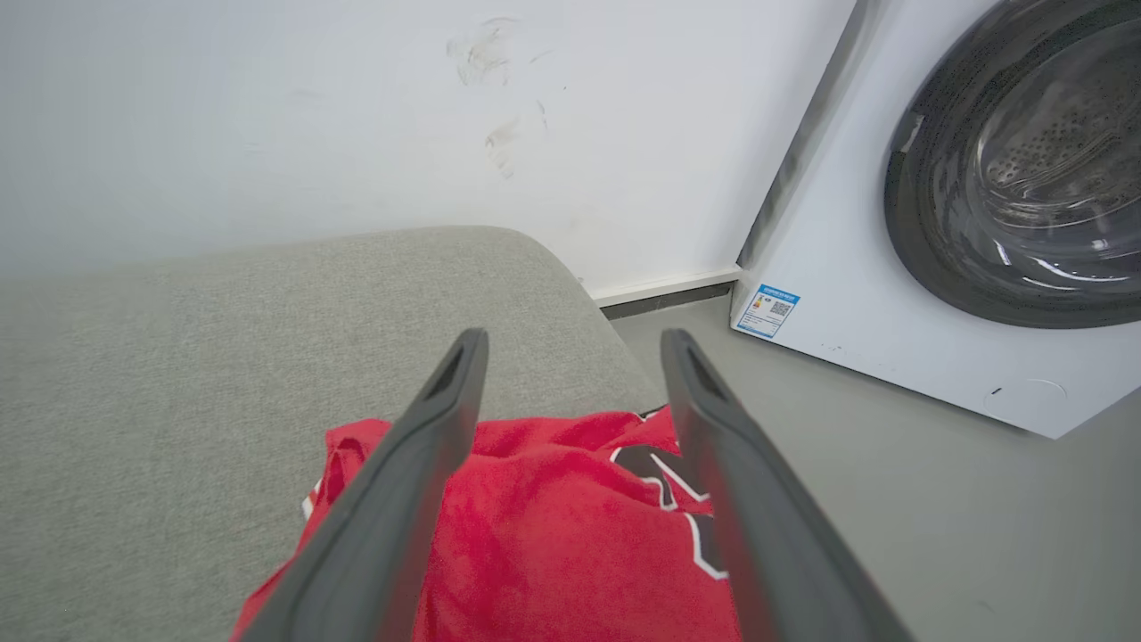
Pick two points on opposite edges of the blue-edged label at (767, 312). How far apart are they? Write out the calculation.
Actual size ≈ 9.6 cm
Edges: (754, 334), (781, 290)
Apparent size = √((781 − 754)² + (334 − 290)²) = 52 px
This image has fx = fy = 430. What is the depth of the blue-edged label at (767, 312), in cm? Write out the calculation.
Distance from the camera = focal length × actual size ÷ apparent size = 430 × 9.6 ÷ 52 = 79.4 cm
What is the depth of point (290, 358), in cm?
25.1
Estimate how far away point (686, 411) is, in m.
0.085
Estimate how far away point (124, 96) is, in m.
0.367
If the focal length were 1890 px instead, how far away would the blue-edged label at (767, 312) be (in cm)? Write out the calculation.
Distance from the camera = focal length × actual size ÷ apparent size = 1890 × 9.6 ÷ 52 = 348.9 cm
